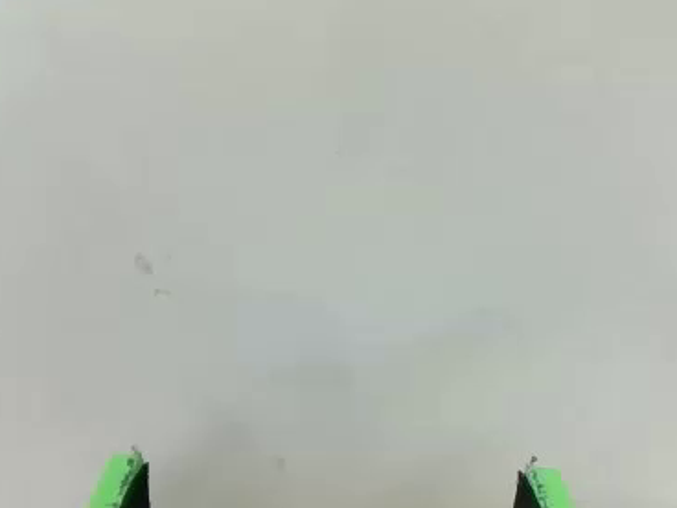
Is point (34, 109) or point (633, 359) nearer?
point (633, 359)

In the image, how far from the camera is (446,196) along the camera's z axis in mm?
244

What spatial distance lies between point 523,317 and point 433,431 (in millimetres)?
52

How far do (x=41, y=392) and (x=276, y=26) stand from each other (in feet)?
0.58

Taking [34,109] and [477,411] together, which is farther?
[34,109]

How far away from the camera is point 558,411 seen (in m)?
0.23

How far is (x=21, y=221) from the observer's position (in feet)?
0.84

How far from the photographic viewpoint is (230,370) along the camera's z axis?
238 mm

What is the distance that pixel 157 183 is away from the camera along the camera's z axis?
0.25m

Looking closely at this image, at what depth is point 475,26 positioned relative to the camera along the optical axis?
0.26 m

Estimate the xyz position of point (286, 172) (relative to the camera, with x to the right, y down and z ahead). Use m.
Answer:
(-0.020, -0.031, 0.250)

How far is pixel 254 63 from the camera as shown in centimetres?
26.0

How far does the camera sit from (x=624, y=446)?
222 millimetres

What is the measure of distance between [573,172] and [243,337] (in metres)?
0.14

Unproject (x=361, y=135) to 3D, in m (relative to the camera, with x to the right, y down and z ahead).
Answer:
(0.009, -0.045, 0.250)

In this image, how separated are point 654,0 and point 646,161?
0.248 ft

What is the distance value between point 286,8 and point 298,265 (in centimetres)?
10.8

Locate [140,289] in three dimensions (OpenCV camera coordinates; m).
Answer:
(-0.075, 0.013, 0.247)

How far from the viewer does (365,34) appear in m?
0.26

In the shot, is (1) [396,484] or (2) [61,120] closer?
(1) [396,484]

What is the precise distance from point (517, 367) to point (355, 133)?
4.13 inches
